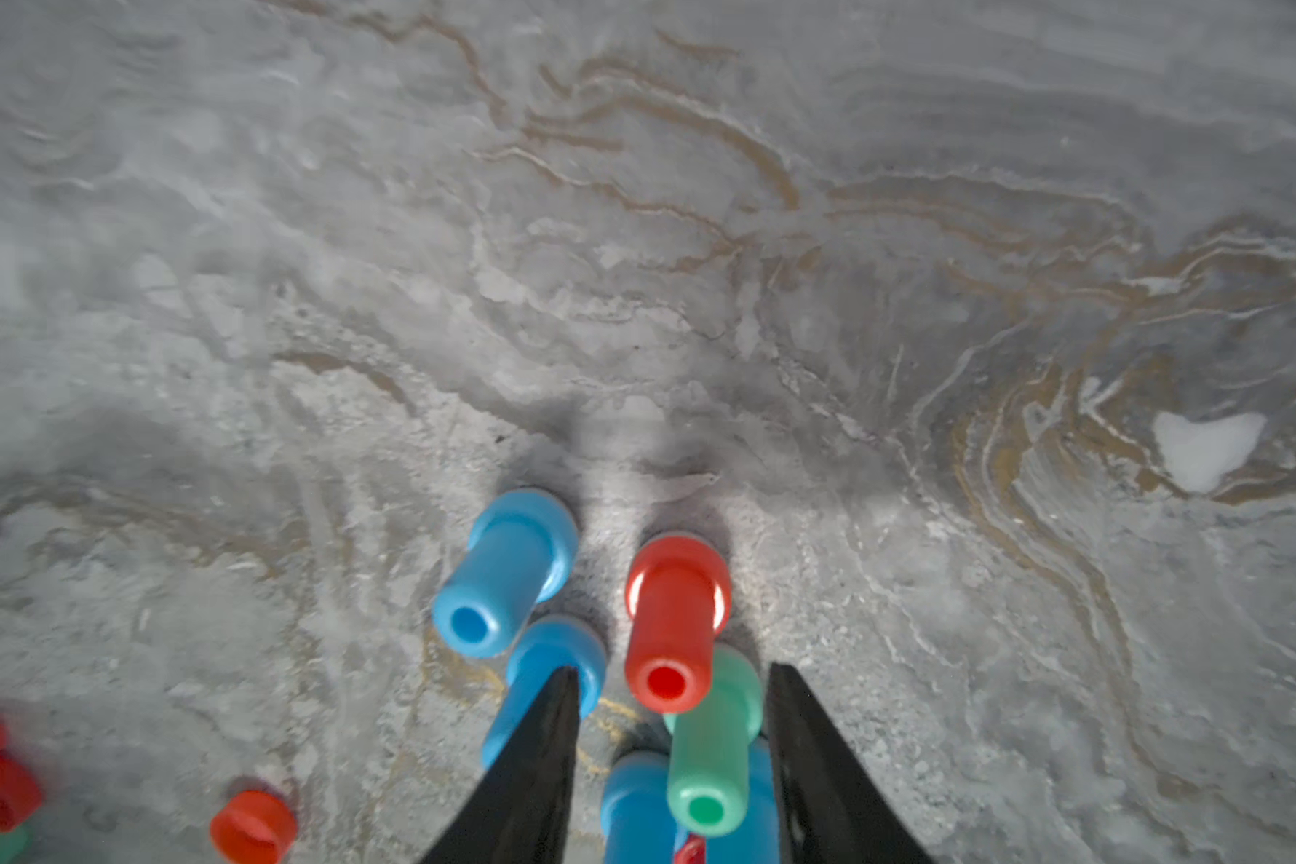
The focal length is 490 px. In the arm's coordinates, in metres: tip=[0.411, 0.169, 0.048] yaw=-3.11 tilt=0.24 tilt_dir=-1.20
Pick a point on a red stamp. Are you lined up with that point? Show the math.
Red stamp: at (671, 625)
Spot straight below the gripper: (681, 690)
Offset right in the picture: about -0.003 m
Offset up in the picture: about 0.010 m
Picture right, in the arm's axes = (cos(yaw), sin(yaw)) = (cos(-3.11), sin(-3.11)) = (-1.000, -0.032)
Picture up, in the arm's axes = (-sin(yaw), cos(yaw)) = (0.032, -1.000)
Move = offset right * picture right + offset up * picture up = -0.003 * (-1.000, -0.032) + 0.010 * (0.032, -1.000) = (0.003, -0.010) m
Target = tip + move = (0.411, 0.169) + (0.003, -0.010) = (0.414, 0.159) m
Length of the move = sqrt(0.003^2 + (-0.010)^2) = 0.010 m
Lined up (within 0.02 m)? 0.010 < 0.02, so yes
